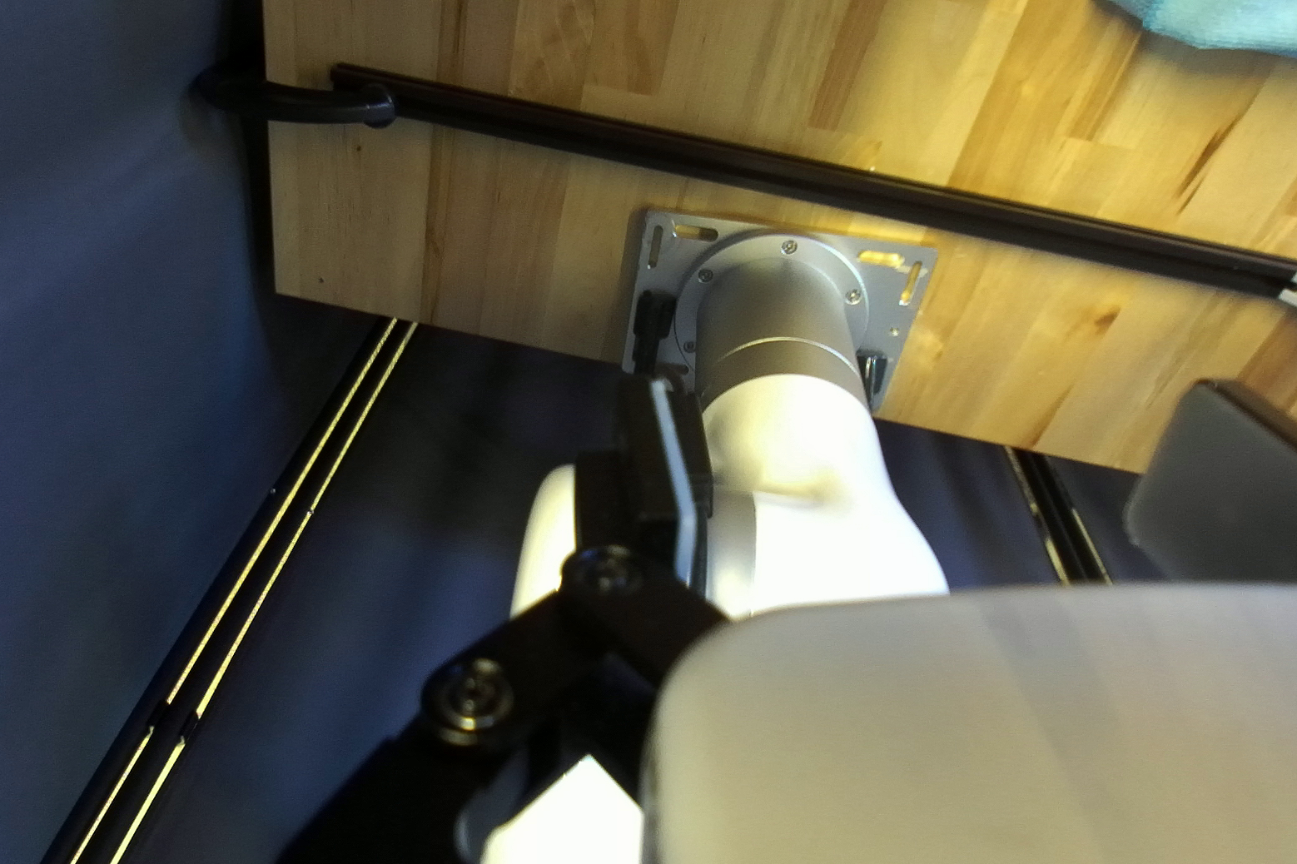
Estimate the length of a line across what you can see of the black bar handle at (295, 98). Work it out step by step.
Real span ≈ 12.4 cm
Endpoints: (194, 84), (396, 112)
Span in pixels = √((396 - 194)² + (112 - 84)²) = 204 px
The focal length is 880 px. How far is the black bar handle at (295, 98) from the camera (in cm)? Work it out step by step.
Depth = focal length · real span / span in pixels = 880 · 12.4 / 204 = 53.5 cm
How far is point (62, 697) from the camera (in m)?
0.521
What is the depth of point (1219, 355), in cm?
56.9
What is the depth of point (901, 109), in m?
0.512
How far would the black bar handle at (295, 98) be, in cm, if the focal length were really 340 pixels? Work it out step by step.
Depth = focal length · real span / span in pixels = 340 · 12.4 / 204 = 20.7 cm
